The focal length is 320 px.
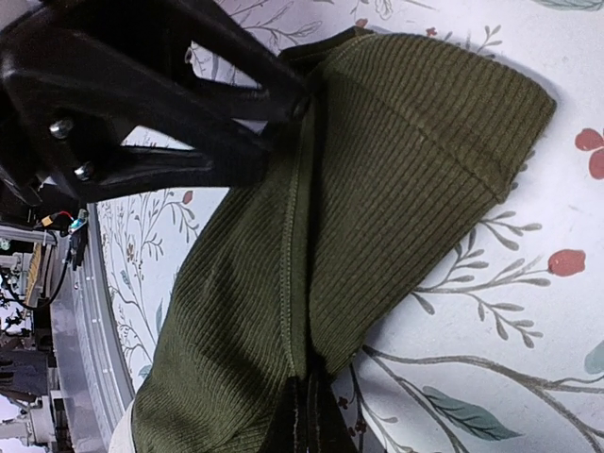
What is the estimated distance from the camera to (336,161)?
92 mm

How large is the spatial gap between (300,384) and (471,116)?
8.5 cm

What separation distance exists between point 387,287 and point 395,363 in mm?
24

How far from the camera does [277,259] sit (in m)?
0.10

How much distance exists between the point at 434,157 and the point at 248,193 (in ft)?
0.22

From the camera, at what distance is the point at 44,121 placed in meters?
0.07

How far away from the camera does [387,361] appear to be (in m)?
0.08

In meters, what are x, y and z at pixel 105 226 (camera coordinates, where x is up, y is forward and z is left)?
(-0.003, 0.288, 0.204)

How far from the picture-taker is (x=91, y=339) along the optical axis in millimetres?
300

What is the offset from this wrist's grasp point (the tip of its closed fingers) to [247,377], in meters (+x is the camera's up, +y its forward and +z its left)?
(0.002, 0.002, 0.020)

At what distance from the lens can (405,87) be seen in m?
0.08

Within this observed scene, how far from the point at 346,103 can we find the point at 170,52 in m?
0.07

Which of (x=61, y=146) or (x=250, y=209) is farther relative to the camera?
(x=250, y=209)

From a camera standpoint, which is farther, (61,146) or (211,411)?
(211,411)

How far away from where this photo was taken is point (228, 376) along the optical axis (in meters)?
0.10

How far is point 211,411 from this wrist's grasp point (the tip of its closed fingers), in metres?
0.04

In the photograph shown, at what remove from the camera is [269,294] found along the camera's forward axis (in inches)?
3.85

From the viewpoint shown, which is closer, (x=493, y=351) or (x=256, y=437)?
(x=493, y=351)

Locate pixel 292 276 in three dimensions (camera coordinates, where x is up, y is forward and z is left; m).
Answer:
(-0.015, 0.091, 0.003)

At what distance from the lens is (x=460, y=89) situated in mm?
68

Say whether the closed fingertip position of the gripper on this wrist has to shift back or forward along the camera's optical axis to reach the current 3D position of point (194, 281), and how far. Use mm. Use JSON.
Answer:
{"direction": "forward", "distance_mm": 21}

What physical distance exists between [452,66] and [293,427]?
0.314 ft

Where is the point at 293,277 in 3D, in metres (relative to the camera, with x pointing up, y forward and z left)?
(-0.015, 0.091, 0.003)

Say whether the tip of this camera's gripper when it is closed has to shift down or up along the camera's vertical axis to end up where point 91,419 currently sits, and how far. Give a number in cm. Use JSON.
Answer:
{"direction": "down", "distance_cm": 20.7}

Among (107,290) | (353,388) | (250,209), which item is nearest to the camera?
(353,388)

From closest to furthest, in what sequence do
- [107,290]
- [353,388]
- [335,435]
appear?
[335,435], [353,388], [107,290]

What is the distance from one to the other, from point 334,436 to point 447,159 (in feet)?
0.22
